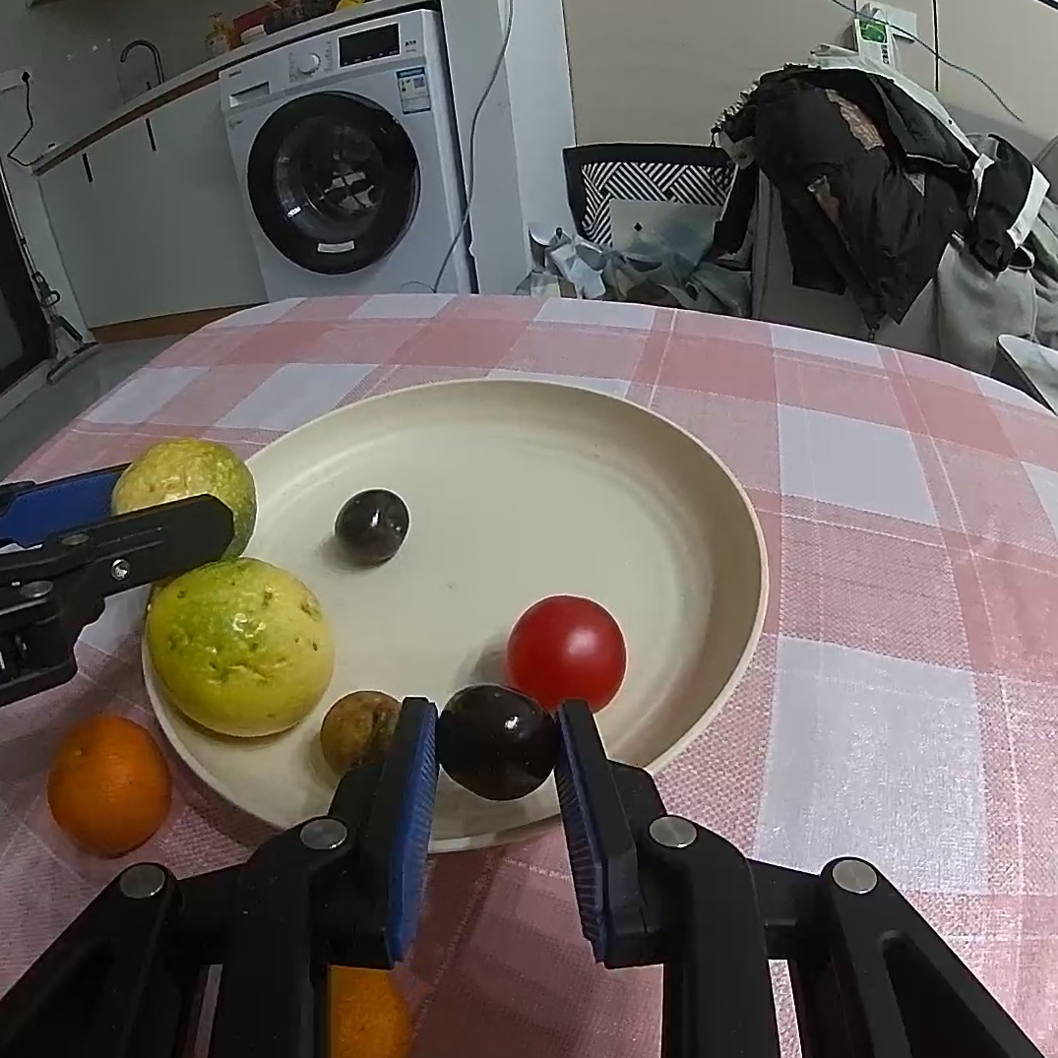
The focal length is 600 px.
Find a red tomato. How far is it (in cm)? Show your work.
Position in the image: (566, 651)
Edges: (505, 653), (626, 653)
Span in pixels = 626 - 505 = 121 px
Actual span ≈ 2.9 cm
Depth = focal length × actual span / span in pixels = 600 × 2.9 / 121 = 14.4 cm
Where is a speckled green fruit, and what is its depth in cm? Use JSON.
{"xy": [238, 646], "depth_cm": 13.0}
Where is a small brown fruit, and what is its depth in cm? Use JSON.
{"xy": [361, 729], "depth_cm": 13.0}
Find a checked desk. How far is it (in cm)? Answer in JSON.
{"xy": [957, 680], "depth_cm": 14.1}
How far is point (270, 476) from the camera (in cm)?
22.0
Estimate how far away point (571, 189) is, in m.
1.419
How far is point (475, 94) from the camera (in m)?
0.962
